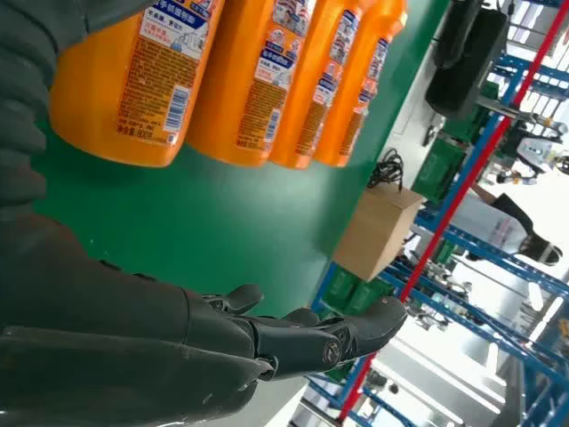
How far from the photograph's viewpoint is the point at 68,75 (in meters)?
0.23

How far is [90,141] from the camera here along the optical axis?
0.24 metres

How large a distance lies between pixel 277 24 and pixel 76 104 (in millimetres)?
171

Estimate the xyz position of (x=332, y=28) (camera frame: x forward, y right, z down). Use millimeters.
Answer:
(389, 49, -189)

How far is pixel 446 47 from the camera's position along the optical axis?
83.7 cm

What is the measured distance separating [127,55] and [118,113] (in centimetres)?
3.4

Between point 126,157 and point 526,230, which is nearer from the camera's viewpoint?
point 126,157

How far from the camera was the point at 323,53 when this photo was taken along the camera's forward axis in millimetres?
394

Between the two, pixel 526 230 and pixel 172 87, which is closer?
pixel 172 87

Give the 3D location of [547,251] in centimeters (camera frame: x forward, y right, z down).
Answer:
(276.1, 199.2, 28.7)

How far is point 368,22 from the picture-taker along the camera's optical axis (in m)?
0.45

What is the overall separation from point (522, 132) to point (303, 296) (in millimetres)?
3969

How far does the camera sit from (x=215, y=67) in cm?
31.6

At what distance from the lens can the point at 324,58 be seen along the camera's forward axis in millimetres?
397

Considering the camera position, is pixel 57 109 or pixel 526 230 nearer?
pixel 57 109

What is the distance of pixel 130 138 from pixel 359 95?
0.34m

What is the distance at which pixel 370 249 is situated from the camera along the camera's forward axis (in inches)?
36.25

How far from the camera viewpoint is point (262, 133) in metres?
0.35

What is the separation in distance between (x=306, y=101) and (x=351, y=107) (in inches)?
4.50

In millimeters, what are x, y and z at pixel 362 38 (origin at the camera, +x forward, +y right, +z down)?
(461, 95, -212)

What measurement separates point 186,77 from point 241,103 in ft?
0.24
